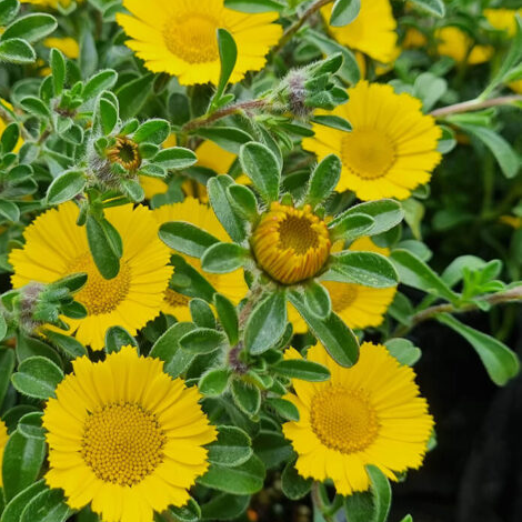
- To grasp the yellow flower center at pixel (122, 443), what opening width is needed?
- 18 mm.
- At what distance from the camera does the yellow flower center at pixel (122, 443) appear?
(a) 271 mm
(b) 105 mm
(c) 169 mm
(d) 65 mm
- a
